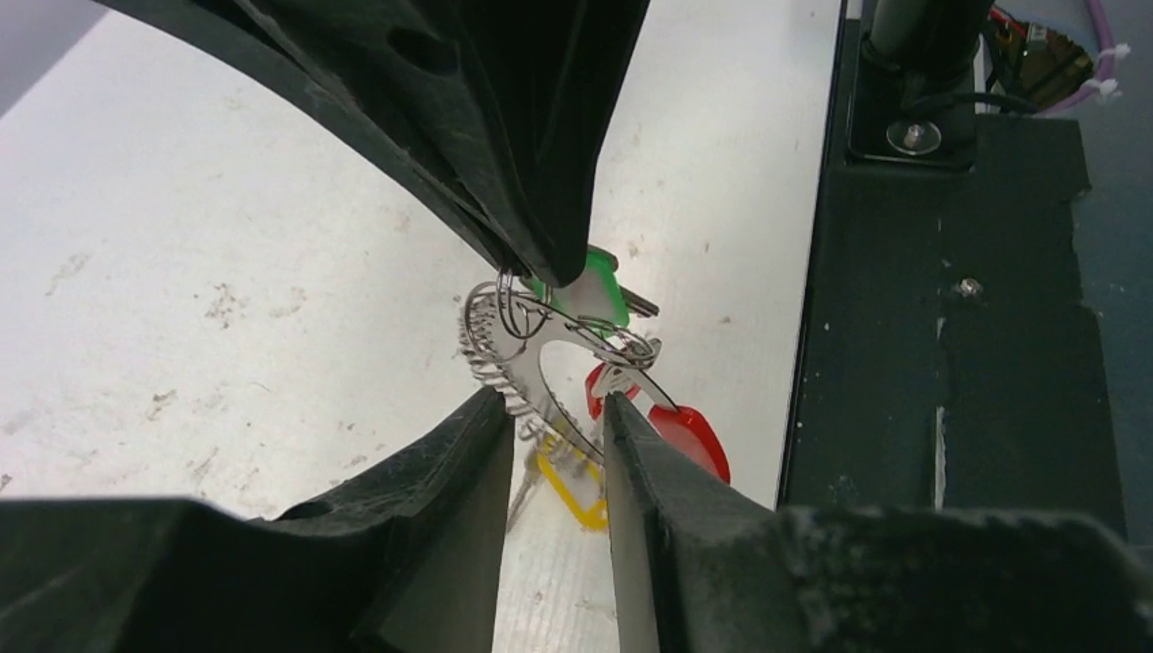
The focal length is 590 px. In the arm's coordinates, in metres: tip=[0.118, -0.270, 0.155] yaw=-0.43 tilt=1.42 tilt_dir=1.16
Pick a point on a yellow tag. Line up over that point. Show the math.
Yellow tag: at (571, 497)
Where the gripper would land: (553, 400)
Offset right in the image: about -0.017 m (measured parallel to the ground, though from here the point appears right of the landing spot)
Offset up in the image: about 0.014 m (measured parallel to the ground, though from here the point appears below the landing spot)
Image right, in the arm's axes = (cos(yaw), sin(yaw)) = (cos(-0.43), sin(-0.43)) = (0.909, -0.417)
Image up, in the arm's axes = (-sin(yaw), cos(yaw)) = (0.417, 0.909)
Move = offset right * image right + offset up * image up = -0.017 * (0.909, -0.417) + 0.014 * (0.417, 0.909) = (-0.010, 0.020) m
New position = tip + move = (0.118, -0.270) + (-0.010, 0.020) = (0.108, -0.250) m
Distance to move = sqrt((-0.010)^2 + 0.020^2) = 0.022 m
Lined up before the move (within 0.02 m)? 0.022 >= 0.02, so no
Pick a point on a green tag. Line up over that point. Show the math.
Green tag: at (597, 293)
Where the gripper would land: (553, 400)
Offset right in the image: about 0.012 m
Offset up in the image: about 0.026 m
Image right, in the arm's axes = (cos(yaw), sin(yaw)) = (cos(-0.43), sin(-0.43)) = (0.909, -0.417)
Image up, in the arm's axes = (-sin(yaw), cos(yaw)) = (0.417, 0.909)
Move = offset right * image right + offset up * image up = 0.012 * (0.909, -0.417) + 0.026 * (0.417, 0.909) = (0.022, 0.019) m
New position = tip + move = (0.118, -0.270) + (0.022, 0.019) = (0.140, -0.251) m
Distance to move = sqrt(0.022^2 + 0.019^2) = 0.029 m
Lined up before the move (within 0.02 m)? 0.029 >= 0.02, so no
